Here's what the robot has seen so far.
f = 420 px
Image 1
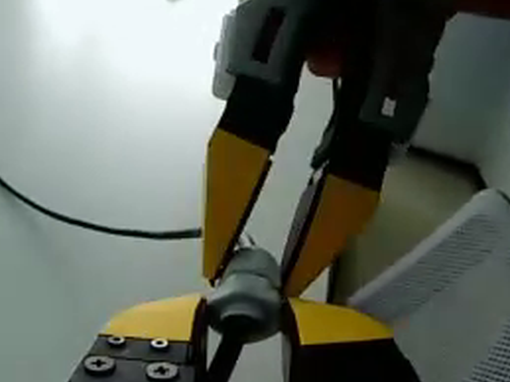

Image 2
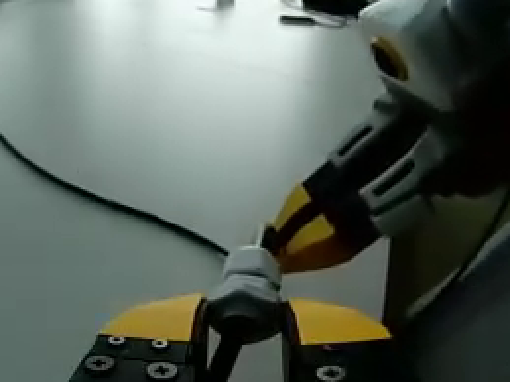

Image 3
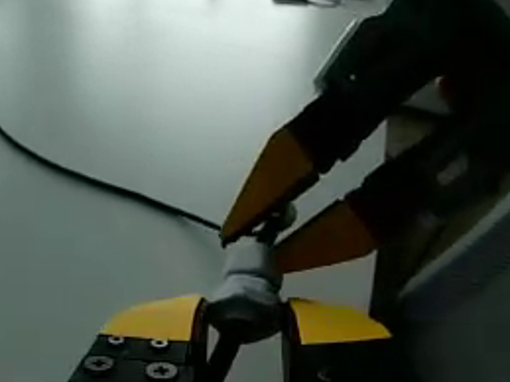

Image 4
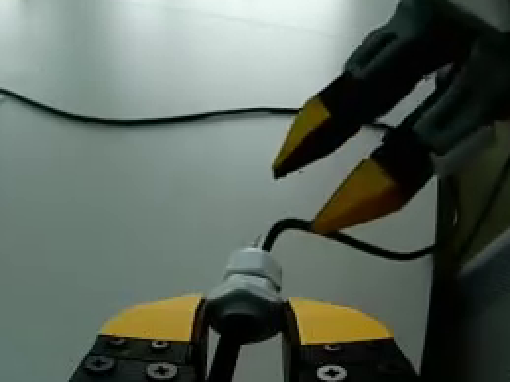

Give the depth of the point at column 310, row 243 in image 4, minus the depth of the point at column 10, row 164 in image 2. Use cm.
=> -7.3 centimetres
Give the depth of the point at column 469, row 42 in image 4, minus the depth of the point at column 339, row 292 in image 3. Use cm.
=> -16.0 centimetres
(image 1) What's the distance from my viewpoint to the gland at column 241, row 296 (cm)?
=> 11.9 centimetres
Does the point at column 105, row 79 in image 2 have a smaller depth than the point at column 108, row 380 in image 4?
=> No
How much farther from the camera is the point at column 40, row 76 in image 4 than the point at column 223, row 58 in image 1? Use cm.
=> 42.7 centimetres
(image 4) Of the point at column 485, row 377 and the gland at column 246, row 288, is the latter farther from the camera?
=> No
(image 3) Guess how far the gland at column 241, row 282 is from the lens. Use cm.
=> 12.5 centimetres
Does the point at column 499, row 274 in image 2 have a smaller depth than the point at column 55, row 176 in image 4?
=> Yes
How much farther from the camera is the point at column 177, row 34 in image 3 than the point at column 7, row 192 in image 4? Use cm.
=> 43.9 centimetres
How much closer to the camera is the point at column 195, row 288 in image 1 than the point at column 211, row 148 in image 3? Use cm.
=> 15.2 centimetres
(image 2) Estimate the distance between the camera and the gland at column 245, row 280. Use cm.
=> 13.0 centimetres
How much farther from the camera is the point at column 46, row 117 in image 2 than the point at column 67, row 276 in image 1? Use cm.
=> 22.4 centimetres
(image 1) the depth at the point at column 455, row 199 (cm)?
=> 220.1 centimetres
